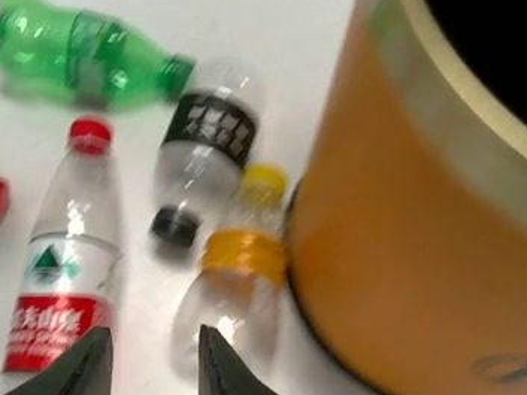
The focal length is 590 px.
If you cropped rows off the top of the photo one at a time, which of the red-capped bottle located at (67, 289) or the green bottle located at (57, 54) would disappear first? The green bottle
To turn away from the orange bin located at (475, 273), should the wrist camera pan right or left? Left
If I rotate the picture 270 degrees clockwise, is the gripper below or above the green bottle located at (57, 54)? Above
